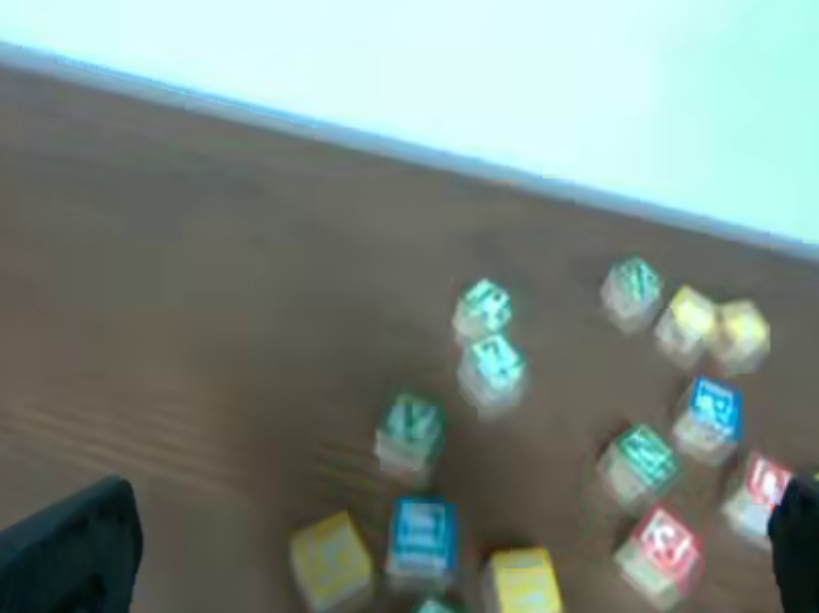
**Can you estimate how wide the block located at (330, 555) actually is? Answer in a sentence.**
The span of the block located at (330, 555) from edge to edge is 34 millimetres.

